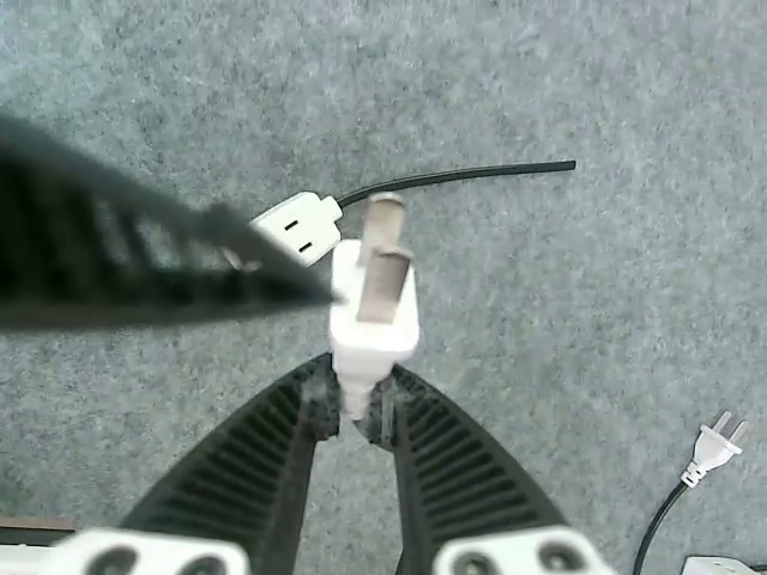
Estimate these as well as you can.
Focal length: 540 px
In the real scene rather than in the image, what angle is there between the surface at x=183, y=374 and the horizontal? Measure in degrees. 0 degrees
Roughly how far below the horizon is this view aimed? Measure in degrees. 74 degrees
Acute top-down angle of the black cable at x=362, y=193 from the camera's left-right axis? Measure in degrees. 9 degrees
